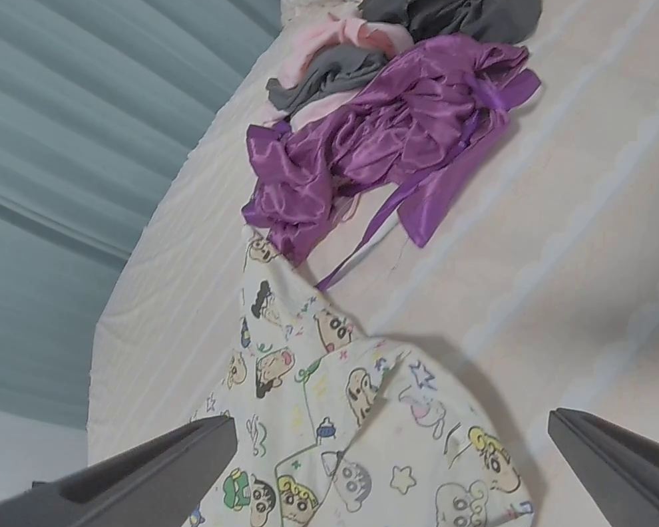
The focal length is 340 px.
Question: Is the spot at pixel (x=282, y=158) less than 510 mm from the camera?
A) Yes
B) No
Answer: A

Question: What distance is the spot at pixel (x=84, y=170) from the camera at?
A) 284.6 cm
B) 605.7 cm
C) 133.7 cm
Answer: C

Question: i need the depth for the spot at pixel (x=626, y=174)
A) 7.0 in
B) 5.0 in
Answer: A

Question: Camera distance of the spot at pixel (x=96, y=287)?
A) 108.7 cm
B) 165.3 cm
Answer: B

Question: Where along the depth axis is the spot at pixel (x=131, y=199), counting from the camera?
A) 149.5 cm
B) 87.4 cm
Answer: A

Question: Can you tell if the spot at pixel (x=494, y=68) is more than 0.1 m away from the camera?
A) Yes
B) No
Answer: A

